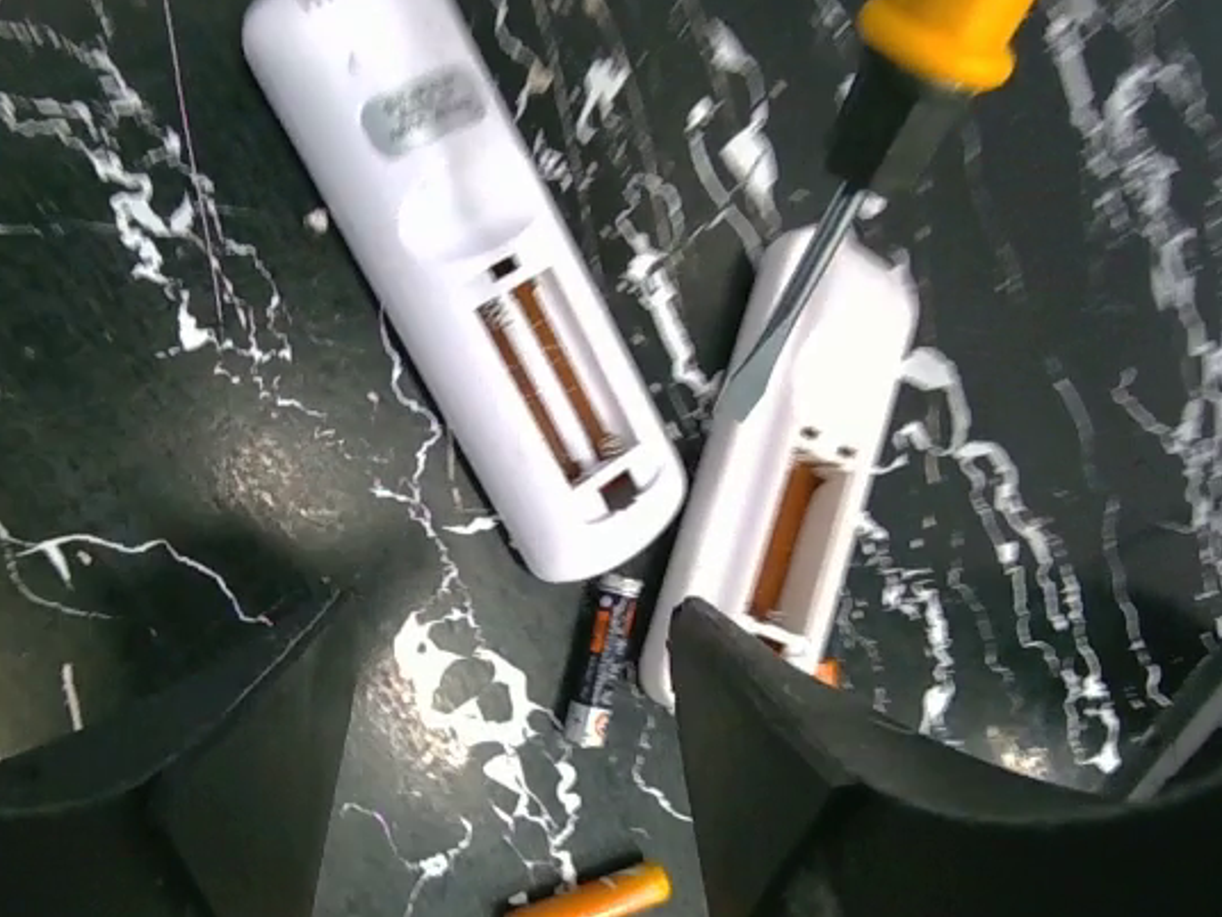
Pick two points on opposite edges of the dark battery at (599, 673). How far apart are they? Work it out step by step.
Physical size ≈ 4.3 cm
Opposite edges: (582, 747), (622, 578)
Size in pixels = √((622 - 582)² + (747 - 578)²) = 174 px
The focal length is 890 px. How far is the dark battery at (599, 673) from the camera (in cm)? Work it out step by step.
Depth = focal length × physical size / size in pixels = 890 × 4.3 / 174 = 22.0 cm
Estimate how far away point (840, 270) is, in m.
0.232
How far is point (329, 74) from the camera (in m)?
0.174
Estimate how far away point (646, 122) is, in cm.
22.7
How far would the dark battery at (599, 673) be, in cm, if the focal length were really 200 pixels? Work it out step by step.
Depth = focal length × physical size / size in pixels = 200 × 4.3 / 174 = 4.9 cm
